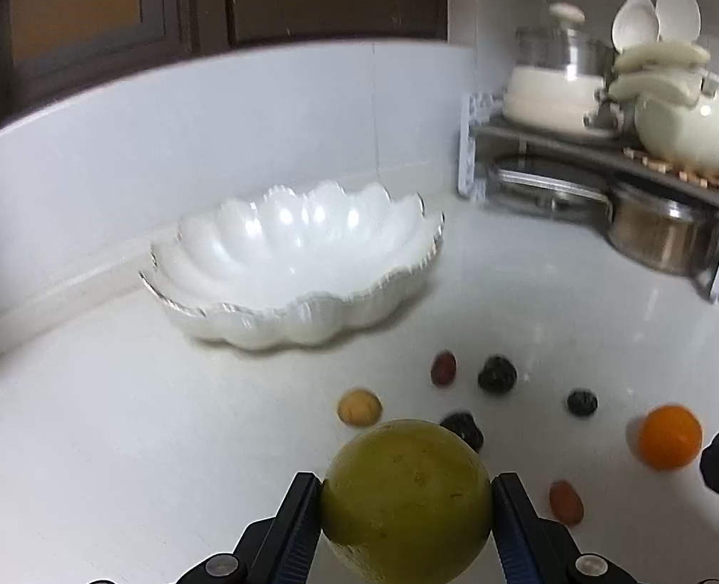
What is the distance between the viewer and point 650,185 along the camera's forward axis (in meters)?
0.431

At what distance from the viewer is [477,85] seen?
639 millimetres

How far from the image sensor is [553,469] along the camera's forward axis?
23.2 cm

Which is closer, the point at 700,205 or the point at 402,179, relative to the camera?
the point at 700,205

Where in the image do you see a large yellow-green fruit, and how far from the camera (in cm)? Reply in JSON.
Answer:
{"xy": [407, 505], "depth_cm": 8.7}

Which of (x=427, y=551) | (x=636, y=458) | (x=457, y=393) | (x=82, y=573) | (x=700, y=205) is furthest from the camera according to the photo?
(x=700, y=205)

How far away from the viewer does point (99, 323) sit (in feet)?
1.423

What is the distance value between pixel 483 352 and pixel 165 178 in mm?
404

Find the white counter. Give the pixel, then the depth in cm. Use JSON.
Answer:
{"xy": [126, 457], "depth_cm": 26.5}

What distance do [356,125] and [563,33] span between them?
0.999 feet

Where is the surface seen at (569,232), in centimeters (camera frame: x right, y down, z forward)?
(28.2, -9.0, 54.6)

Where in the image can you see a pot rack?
(610, 163)

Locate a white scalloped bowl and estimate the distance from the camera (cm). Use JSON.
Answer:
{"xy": [297, 262], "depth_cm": 48.0}

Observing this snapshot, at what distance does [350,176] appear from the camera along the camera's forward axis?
60.5 centimetres

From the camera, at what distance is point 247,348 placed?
0.364 meters

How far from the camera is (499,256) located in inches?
19.06

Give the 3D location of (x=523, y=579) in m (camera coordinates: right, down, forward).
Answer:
(0.031, 0.055, 0.067)

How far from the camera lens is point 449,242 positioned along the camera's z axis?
1.720 ft

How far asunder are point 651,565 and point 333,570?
6.97 inches

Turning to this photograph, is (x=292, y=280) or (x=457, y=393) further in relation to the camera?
(x=292, y=280)

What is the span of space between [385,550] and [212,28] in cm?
59.9
